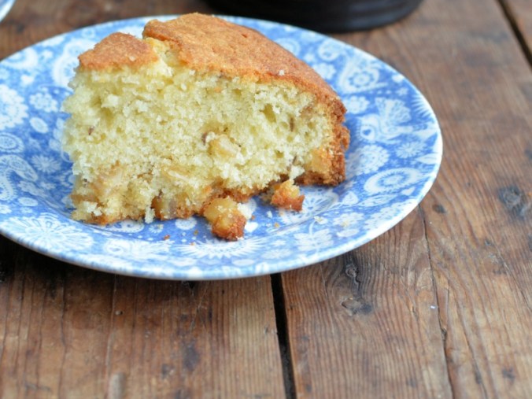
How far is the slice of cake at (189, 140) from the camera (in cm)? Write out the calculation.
Edge pixels: (63, 129), (349, 129)
Physical span ≈ 9.3 cm
Span in pixels = 349 - 63 = 286 px
Focal length ≈ 1680 px
Distance from the camera = focal length × physical span / span in pixels = 1680 × 9.3 / 286 = 54.6 cm
